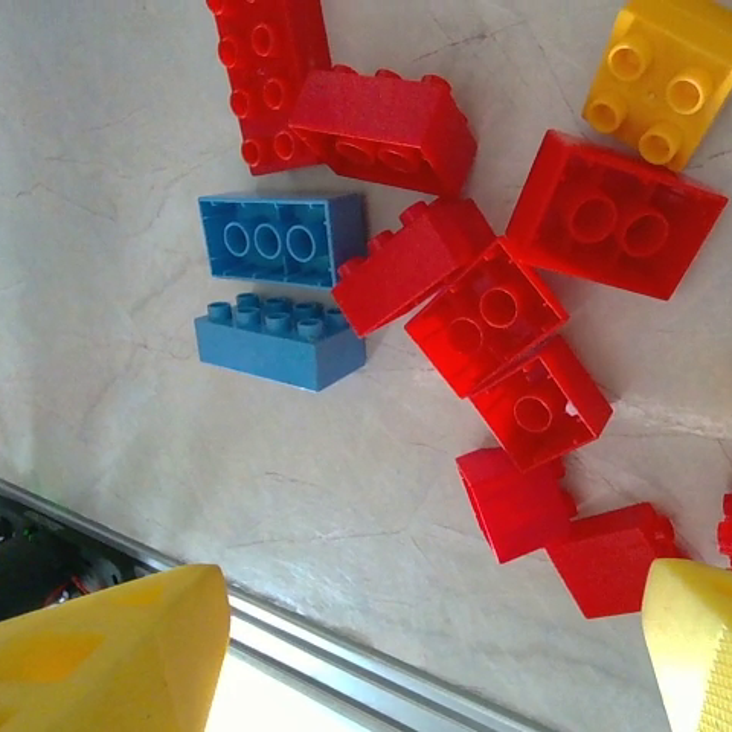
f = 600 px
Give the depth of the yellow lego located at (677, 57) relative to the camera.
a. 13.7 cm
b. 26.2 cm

a

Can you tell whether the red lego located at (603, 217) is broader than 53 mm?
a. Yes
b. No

b

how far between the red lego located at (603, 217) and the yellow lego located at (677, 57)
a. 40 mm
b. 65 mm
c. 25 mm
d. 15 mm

a

